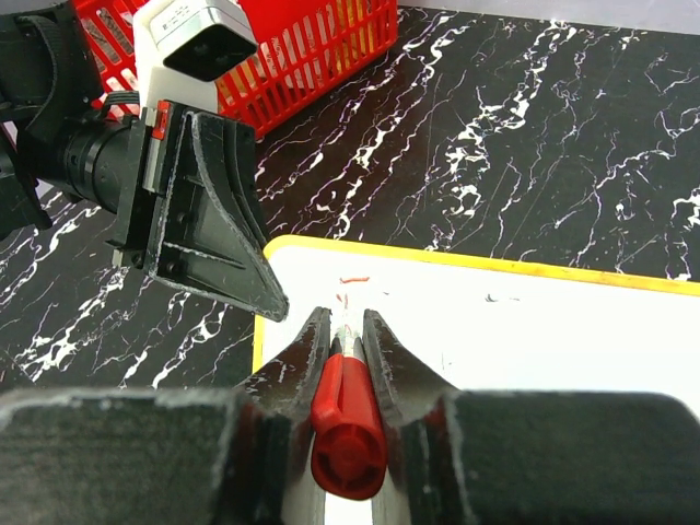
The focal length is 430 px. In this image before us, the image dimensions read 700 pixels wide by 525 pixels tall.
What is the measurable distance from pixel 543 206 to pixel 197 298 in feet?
1.14

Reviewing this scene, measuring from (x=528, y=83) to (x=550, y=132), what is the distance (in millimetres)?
90

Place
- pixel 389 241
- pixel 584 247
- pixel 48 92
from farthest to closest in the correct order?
pixel 389 241
pixel 584 247
pixel 48 92

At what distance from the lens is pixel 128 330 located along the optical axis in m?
0.43

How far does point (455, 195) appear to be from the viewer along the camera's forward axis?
0.43 meters

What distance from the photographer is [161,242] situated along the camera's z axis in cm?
24.2

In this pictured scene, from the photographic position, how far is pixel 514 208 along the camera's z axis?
40.7cm

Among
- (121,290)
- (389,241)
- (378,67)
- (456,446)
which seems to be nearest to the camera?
(456,446)

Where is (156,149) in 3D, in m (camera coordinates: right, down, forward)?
(-0.107, -0.064, 0.230)

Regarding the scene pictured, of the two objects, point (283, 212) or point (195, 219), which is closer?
point (195, 219)

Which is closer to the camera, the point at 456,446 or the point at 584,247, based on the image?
the point at 456,446

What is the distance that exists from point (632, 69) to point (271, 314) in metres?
0.50

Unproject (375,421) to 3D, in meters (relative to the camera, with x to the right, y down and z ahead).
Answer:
(0.004, 0.027, 0.074)

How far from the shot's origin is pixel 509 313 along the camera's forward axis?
0.661 ft

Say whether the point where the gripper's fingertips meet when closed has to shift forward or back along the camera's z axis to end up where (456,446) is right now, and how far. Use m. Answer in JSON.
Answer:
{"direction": "back", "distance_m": 0.116}

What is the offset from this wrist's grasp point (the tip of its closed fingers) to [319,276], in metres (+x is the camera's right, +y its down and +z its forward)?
(-0.017, -0.014, 0.085)

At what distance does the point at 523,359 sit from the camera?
0.20 metres

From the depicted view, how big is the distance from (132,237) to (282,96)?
0.35 meters

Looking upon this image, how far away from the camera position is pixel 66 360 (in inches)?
16.70

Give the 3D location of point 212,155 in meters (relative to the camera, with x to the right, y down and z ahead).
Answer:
(-0.079, -0.062, 0.239)

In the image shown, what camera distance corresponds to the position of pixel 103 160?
0.821 feet

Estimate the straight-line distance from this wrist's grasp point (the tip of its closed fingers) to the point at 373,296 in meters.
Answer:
0.08

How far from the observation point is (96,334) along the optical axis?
0.43 m

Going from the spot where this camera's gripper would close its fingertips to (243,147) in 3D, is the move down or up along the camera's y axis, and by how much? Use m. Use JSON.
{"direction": "up", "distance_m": 0.094}

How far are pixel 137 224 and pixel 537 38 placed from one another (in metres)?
0.54

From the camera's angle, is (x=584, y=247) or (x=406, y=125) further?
(x=406, y=125)

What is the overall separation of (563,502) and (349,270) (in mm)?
199
